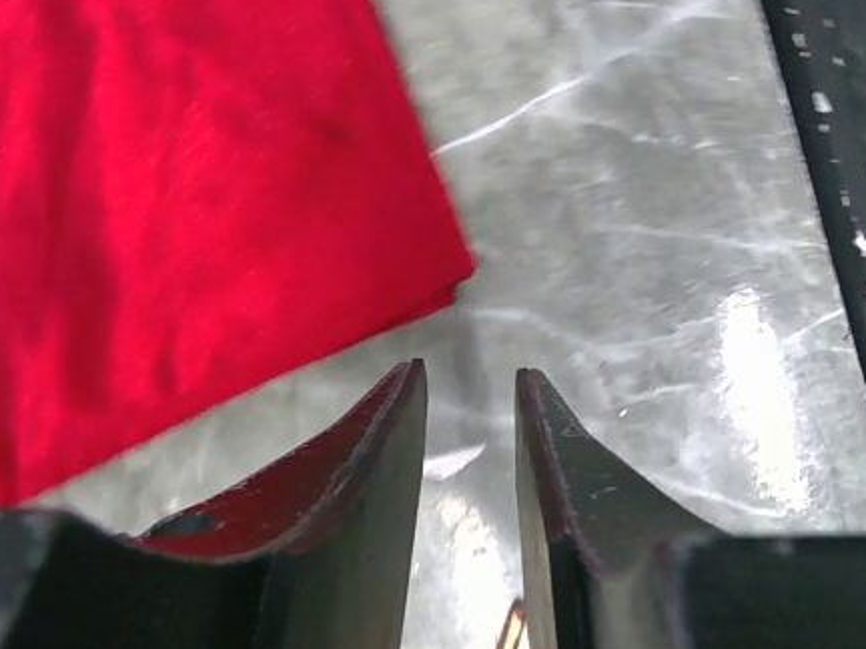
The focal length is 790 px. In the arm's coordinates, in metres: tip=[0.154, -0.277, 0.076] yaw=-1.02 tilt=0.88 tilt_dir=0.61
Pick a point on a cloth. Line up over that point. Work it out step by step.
Cloth: pixel (153, 189)
Going straight down, the gripper lands at: (498, 360)
Gap right in the picture ~ -0.094 m
Gap up in the picture ~ 0.046 m
Picture right, in the arm's axes = (cos(yaw), sin(yaw)) = (cos(-1.02), sin(-1.02)) = (0.523, -0.852)
Picture up, in the arm's axes = (-sin(yaw), cos(yaw)) = (0.852, 0.523)
Move = gap right * picture right + gap up * picture up = -0.094 * (0.523, -0.852) + 0.046 * (0.852, 0.523) = (-0.010, 0.104) m
Target = tip + move = (0.154, -0.277) + (-0.010, 0.104) = (0.144, -0.173) m
Length of the move = sqrt((-0.010)**2 + 0.104**2) = 0.104 m
Lined up to begin with (within 0.02 m)? 0.104 >= 0.02, so no
